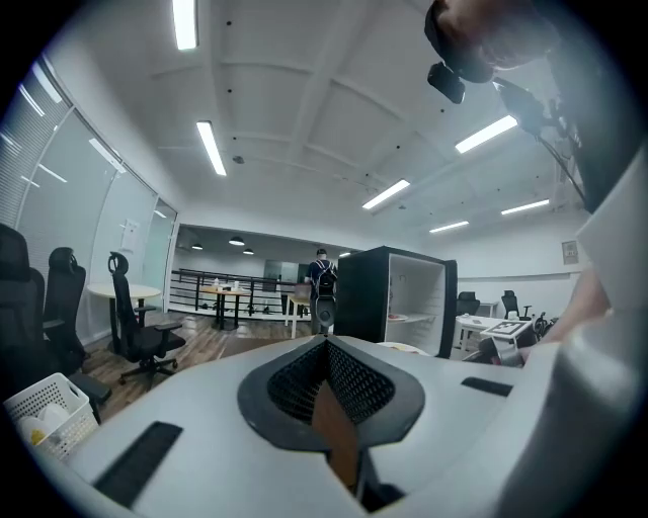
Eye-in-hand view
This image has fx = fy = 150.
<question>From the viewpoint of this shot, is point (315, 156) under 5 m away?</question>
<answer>yep</answer>
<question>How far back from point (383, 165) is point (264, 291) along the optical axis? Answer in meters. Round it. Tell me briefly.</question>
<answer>1.3 m more distance.</answer>
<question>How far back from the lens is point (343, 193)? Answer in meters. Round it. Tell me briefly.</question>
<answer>3.9 m from the camera.</answer>
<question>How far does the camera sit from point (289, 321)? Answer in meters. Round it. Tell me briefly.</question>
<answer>Roughly 3.6 m.</answer>
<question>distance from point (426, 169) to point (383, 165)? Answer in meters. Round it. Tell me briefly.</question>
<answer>Somewhere around 1.0 m.</answer>
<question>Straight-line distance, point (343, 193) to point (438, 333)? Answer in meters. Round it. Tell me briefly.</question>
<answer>4.0 m</answer>
